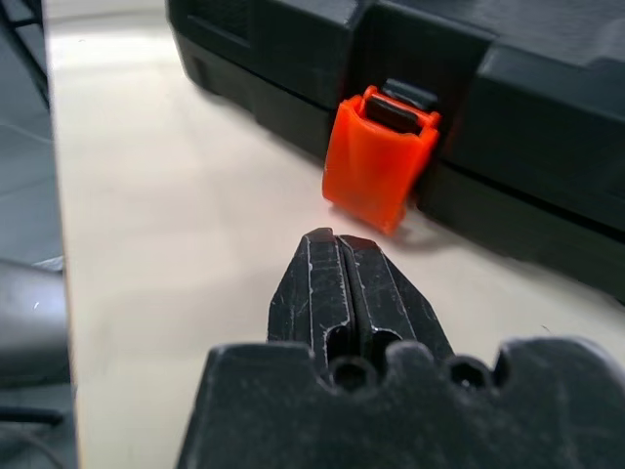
* **the point at (425, 136) z distance from camera:** 0.10 metres
* **farthest of the point at (551, 281) and the point at (446, 353):** the point at (551, 281)
* **closer one (the point at (74, 231), the point at (104, 136)):** the point at (74, 231)
* **nearest to cam (the point at (152, 349)|the point at (265, 231)):** the point at (152, 349)
* **spatial distance the point at (446, 353) to the point at (74, 231):** 0.12 metres
